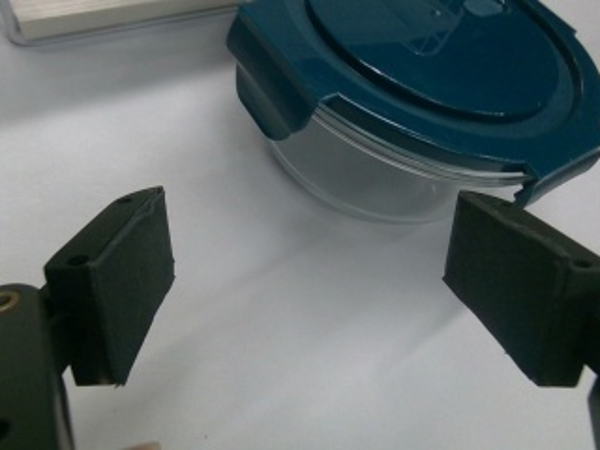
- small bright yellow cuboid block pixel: Not visible
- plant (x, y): Not in view
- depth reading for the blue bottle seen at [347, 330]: No blue bottle in view
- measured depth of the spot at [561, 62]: 17 centimetres
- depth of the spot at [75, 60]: 19 centimetres
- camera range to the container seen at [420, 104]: 13 centimetres
